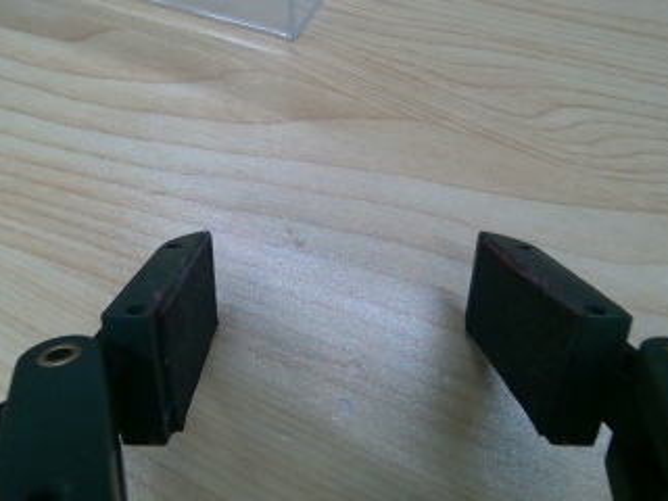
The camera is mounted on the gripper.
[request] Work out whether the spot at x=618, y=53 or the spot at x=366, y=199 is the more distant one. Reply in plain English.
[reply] It's the spot at x=618, y=53.
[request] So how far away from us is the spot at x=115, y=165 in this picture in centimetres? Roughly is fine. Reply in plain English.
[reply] Close to 13 cm.
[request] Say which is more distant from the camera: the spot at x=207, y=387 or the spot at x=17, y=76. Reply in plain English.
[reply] Looks like the spot at x=17, y=76.
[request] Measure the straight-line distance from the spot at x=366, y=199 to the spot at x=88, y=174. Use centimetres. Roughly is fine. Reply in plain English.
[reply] approx 8 cm
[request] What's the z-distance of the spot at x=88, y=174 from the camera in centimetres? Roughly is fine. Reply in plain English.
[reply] It's 13 cm away.
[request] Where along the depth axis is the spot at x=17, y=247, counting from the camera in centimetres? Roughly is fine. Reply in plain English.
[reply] 11 cm.
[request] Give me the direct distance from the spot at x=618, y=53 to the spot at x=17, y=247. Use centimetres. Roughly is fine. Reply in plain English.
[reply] About 20 cm.
